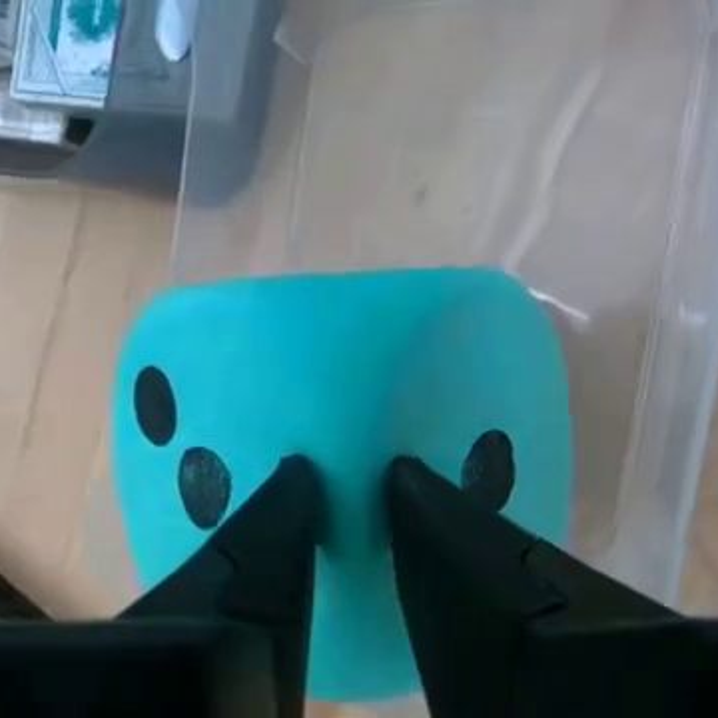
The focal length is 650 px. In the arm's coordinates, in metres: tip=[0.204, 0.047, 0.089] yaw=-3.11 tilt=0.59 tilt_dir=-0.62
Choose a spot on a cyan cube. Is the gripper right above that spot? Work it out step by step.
Cyan cube: at (340, 439)
Where the gripper would land: (346, 477)
Gap right in the image ≈ 0.004 m
Gap up in the image ≈ 0.008 m
Image right, in the arm's axes = (cos(yaw), sin(yaw)) = (cos(-3.11), sin(-3.11)) = (-1.000, -0.032)
Image up, in the arm's axes = (-sin(yaw), cos(yaw)) = (0.032, -1.000)
Move = gap right · image right + gap up · image up = 0.004 · (-1.000, -0.032) + 0.008 · (0.032, -1.000) = (-0.004, -0.008) m
Target = tip + move = (0.204, 0.047) + (-0.004, -0.008) = (0.200, 0.039) m
Distance to move = √((-0.004)² + (-0.008)²) = 0.009 m
Lined up (within 0.02 m)? 0.009 < 0.02, so yes
